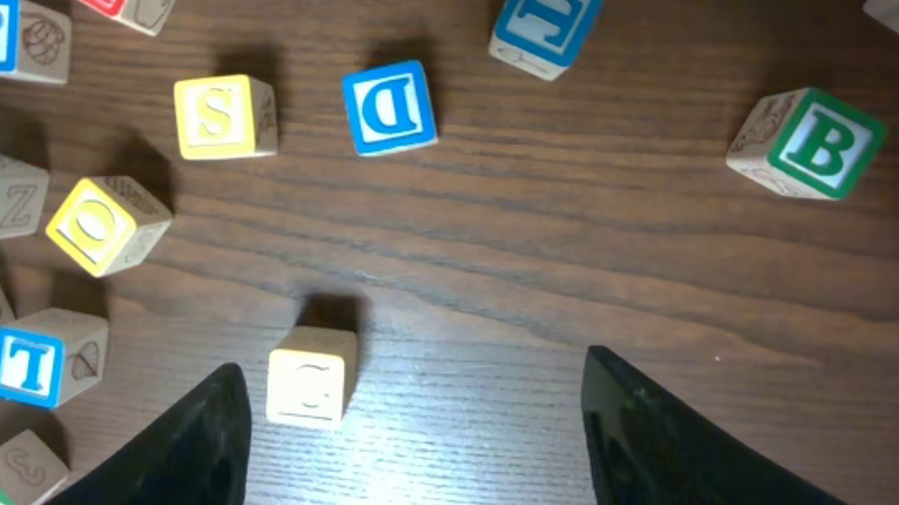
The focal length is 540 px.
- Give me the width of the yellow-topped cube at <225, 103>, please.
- approx. 1.5in
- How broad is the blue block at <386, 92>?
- approx. 1.2in
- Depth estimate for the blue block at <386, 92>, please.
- approx. 7.8in
